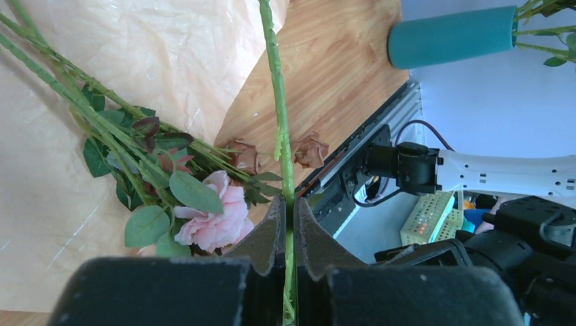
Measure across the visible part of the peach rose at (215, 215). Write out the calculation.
Actual size ≈ 6.8 cm
Endpoints: (185, 244), (243, 190)
Size in the image = √((243 − 185)² + (244 − 190)²) = 79 px
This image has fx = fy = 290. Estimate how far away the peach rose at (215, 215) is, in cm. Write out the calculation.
Distance from the camera = focal length × actual size ÷ size in the image = 290 × 6.8 ÷ 79 = 25.0 cm
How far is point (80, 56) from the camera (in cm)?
23.9
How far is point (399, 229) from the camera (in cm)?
80.4
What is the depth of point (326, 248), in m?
0.081
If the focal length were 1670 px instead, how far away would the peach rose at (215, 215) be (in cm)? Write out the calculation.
Distance from the camera = focal length × actual size ÷ size in the image = 1670 × 6.8 ÷ 79 = 143.7 cm
